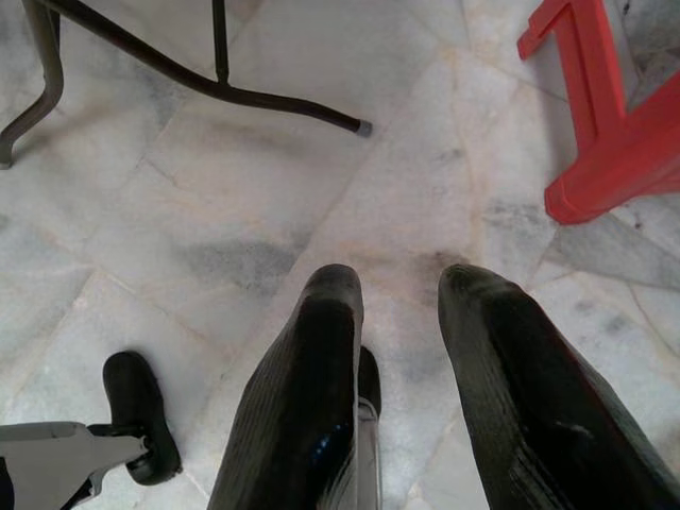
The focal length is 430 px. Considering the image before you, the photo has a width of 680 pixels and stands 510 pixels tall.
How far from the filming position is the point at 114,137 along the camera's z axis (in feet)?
2.44

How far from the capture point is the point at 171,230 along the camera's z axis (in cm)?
70.6

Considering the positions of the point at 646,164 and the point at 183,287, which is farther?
the point at 183,287

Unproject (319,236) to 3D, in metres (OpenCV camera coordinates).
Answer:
(-0.035, -0.028, 0.694)

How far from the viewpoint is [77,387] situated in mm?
667

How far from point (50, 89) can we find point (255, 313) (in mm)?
420

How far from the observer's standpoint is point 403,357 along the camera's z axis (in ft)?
2.15

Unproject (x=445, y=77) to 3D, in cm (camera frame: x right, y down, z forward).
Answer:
(18.1, -30.5, 73.7)

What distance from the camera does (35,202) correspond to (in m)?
0.73

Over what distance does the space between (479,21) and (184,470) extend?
883 millimetres

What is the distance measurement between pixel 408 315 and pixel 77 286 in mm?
538

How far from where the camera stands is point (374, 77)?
2.436 ft

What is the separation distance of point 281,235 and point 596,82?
0.49m

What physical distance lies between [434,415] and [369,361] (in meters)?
0.12

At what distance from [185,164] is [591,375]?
74.9 cm

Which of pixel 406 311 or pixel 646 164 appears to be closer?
pixel 646 164

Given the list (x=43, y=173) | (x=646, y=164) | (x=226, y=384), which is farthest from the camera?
(x=43, y=173)

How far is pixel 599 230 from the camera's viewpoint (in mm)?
679

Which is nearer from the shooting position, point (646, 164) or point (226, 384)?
point (646, 164)

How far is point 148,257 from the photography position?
69.9 centimetres

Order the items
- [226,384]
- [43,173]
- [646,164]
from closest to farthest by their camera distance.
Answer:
[646,164]
[226,384]
[43,173]

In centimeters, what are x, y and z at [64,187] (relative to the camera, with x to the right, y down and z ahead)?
(-47.6, -11.5, 73.4)

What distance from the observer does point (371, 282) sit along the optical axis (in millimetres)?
679
